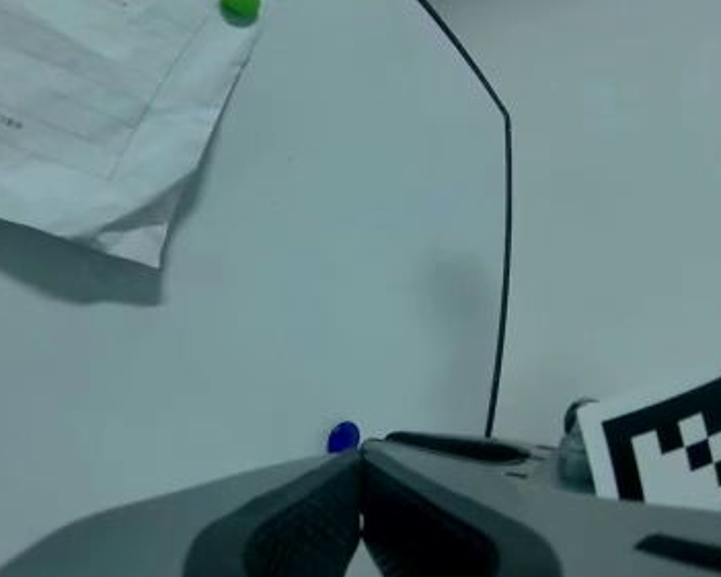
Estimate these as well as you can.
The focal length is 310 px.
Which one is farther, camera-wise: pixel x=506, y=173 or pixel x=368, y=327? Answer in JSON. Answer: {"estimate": "pixel x=506, y=173"}
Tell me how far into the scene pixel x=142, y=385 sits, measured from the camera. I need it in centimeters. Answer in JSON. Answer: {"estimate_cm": 13}
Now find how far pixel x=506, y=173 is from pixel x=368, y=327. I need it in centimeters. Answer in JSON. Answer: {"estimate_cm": 41}
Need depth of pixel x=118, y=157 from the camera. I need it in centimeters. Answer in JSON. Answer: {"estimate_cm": 12}
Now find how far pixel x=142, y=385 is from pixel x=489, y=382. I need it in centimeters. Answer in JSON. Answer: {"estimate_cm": 40}
